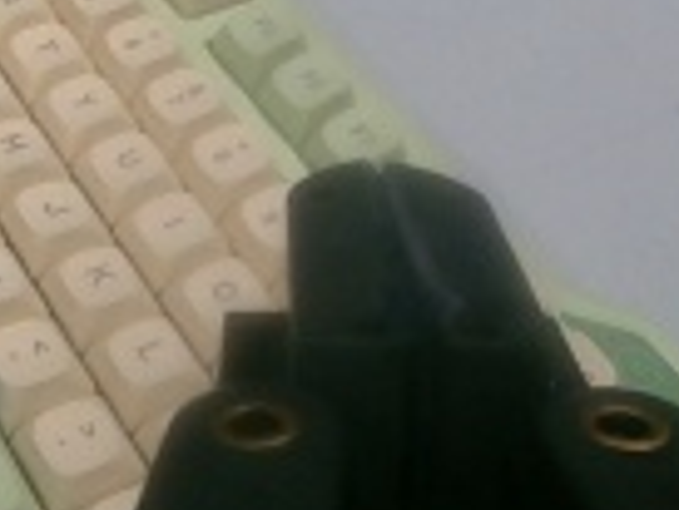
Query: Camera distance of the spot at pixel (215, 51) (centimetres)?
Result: 25
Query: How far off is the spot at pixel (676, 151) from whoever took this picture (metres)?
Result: 0.31
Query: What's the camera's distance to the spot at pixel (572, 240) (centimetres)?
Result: 28
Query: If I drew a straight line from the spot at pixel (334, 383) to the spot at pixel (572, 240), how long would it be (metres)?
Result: 0.21
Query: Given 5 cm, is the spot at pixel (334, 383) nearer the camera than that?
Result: no
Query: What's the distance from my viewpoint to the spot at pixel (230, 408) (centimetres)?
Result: 8
